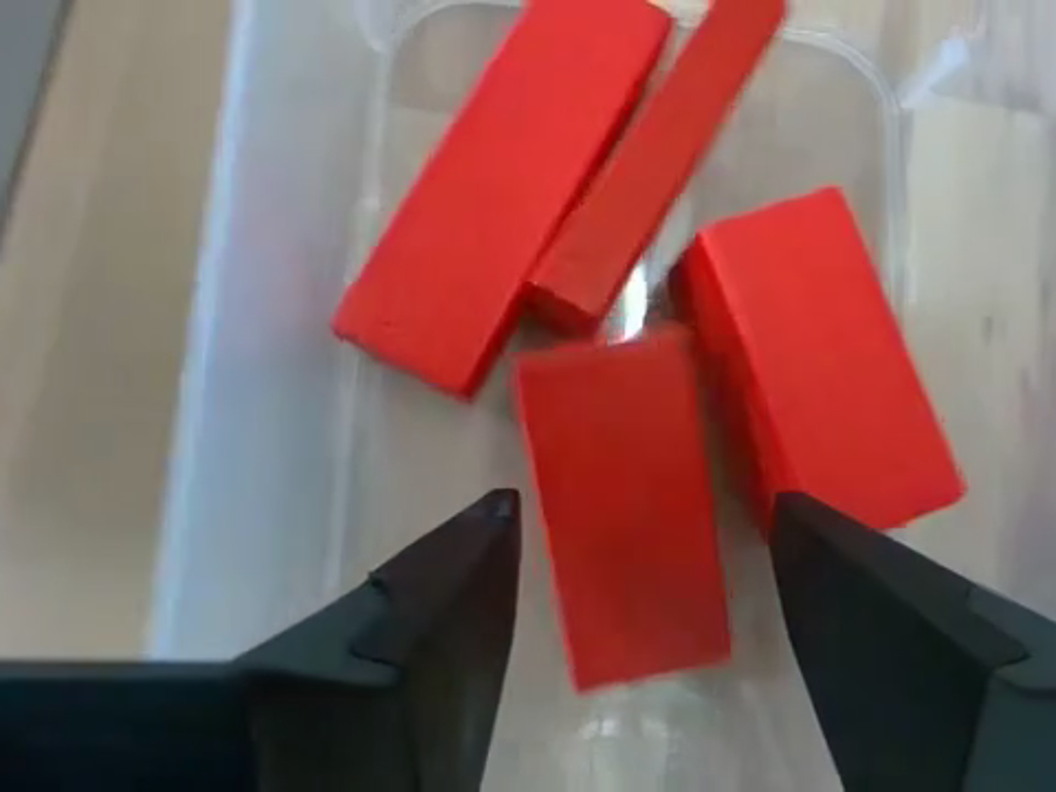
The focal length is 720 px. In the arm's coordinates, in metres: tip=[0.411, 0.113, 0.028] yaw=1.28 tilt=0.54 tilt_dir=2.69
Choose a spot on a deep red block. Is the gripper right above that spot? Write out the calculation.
Deep red block: at (625, 518)
Where the gripper would land: (650, 527)
Error right in the image ≈ -0.005 m
Error up in the image ≈ 0.002 m
Image right, in the arm's axes = (cos(yaw), sin(yaw)) = (cos(1.28), sin(1.28)) = (0.287, 0.958)
Image up, in the arm's axes = (-sin(yaw), cos(yaw)) = (-0.958, 0.287)
Move = error right × image right + error up × image up = -0.005 × (0.287, 0.958) + 0.002 × (-0.958, 0.287) = (-0.003, -0.004) m
New position = tip + move = (0.411, 0.113) + (-0.003, -0.004) = (0.408, 0.109) m
Distance to move = √((-0.003)² + (-0.004)²) = 0.005 m
Lined up (within 0.02 m)? 0.005 < 0.02, so yes
